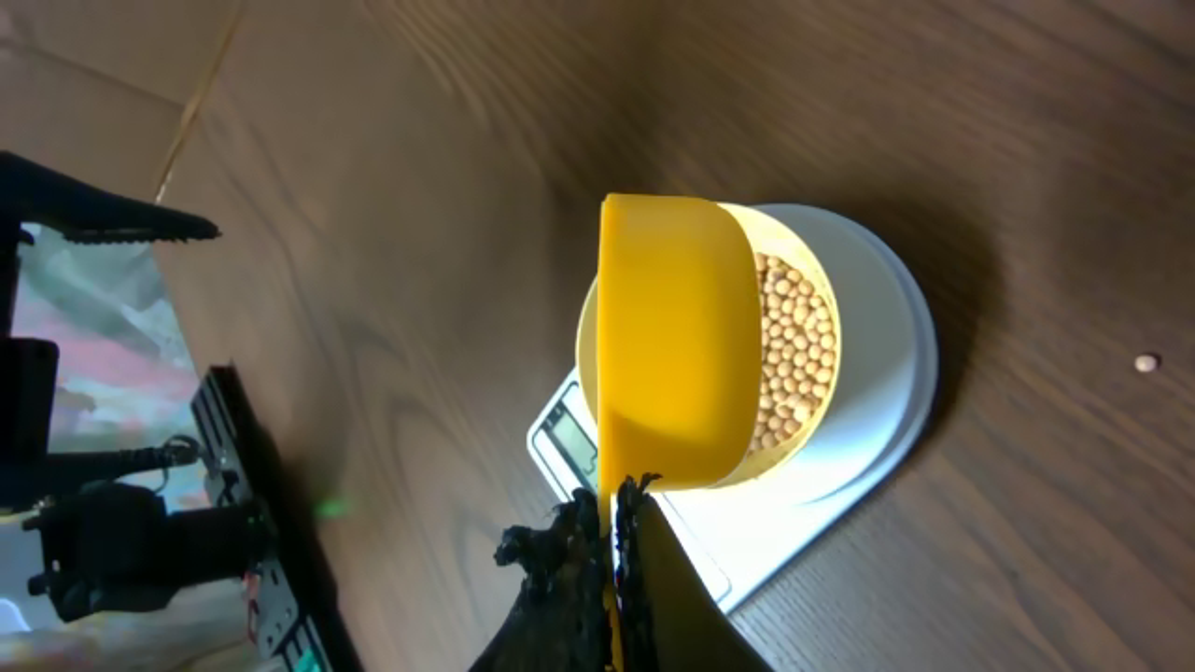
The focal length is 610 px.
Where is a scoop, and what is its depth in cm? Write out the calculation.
Location: (678, 292)
Edges: (677, 487), (681, 197)
Apparent size = sqrt((681 - 677)^2 + (487 - 197)^2) = 290 px
True size: about 6.0 cm
Distance = focal length * true size / apparent size = 610 * 6.0 / 290 = 12.6 cm
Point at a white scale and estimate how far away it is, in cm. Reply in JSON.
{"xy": [744, 525], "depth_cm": 28.8}
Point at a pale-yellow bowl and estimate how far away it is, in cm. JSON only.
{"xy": [773, 239], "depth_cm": 24.9}
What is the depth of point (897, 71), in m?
0.296
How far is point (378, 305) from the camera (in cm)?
51.1
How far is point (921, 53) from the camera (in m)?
0.290
